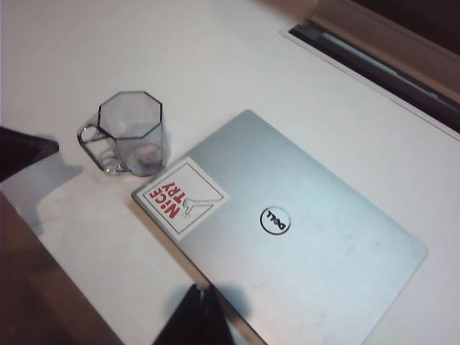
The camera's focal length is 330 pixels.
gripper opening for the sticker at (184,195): 9 centimeters
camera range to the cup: 38 centimeters
